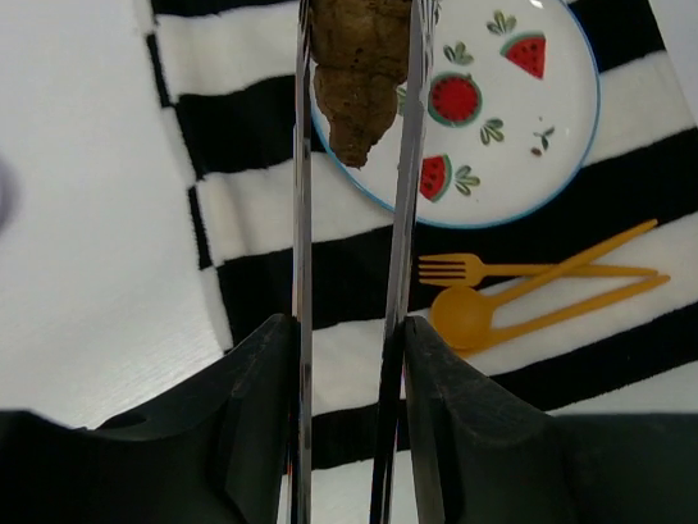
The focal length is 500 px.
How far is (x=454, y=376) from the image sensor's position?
0.306 ft

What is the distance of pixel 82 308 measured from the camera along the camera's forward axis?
0.329 m

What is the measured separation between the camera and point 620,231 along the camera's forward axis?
1.129ft

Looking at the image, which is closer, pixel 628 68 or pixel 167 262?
pixel 167 262

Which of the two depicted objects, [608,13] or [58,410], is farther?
[608,13]

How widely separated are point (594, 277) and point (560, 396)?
0.281ft

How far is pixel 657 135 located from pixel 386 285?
0.230 m

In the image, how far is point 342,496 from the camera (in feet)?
1.054

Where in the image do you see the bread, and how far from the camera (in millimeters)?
(356, 68), 142 millimeters

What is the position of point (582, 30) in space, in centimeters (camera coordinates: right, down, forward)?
(16.6, -16.5, 34.8)

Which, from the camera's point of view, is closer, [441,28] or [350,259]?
[350,259]

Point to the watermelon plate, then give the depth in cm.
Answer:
(559, 94), 35.3 cm

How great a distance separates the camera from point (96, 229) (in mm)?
337

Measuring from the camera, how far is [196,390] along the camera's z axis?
0.089 m

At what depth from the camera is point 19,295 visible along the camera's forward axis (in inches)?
12.94

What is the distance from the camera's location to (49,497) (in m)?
0.041

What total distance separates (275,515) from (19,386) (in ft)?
0.924

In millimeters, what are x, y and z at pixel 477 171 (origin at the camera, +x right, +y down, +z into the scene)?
(89, -63, 344)
